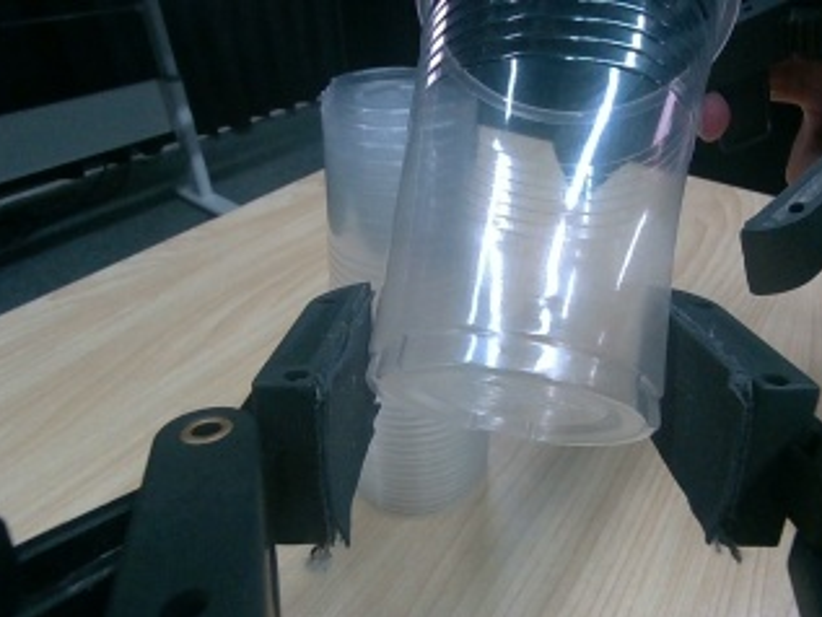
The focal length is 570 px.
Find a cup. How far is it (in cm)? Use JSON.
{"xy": [519, 346], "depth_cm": 7.6}
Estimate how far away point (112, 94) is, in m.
1.496
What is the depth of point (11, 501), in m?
0.268
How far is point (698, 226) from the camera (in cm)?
49.5
